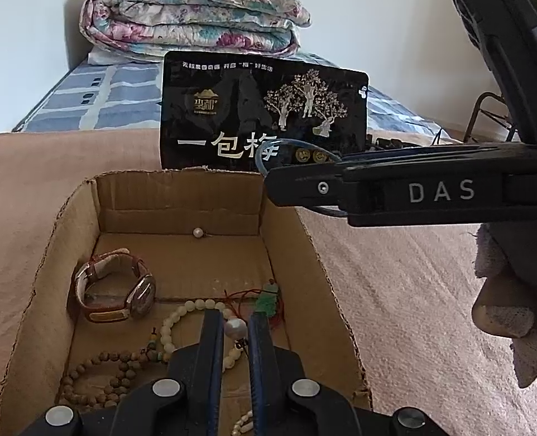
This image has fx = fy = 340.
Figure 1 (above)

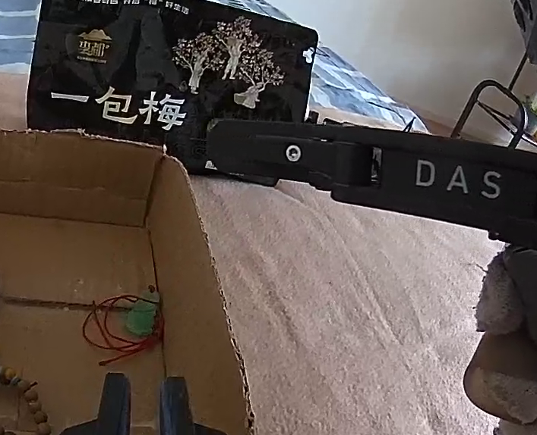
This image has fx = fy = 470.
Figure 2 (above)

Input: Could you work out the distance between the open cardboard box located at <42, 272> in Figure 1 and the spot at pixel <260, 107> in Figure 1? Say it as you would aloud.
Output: two hundred seventy-six millimetres
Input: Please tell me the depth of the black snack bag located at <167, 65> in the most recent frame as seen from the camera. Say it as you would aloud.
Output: three hundred sixty-four millimetres
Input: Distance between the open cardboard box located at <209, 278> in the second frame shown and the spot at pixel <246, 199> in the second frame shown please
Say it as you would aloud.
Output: one hundred ninety-three millimetres
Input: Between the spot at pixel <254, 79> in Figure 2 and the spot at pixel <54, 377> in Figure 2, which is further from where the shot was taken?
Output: the spot at pixel <254, 79> in Figure 2
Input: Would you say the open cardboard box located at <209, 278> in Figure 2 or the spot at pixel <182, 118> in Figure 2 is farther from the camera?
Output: the spot at pixel <182, 118> in Figure 2
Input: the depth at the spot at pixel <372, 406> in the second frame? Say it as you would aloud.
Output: two hundred seventy-nine millimetres
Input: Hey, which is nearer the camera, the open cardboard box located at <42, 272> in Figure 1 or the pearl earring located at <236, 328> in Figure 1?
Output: the open cardboard box
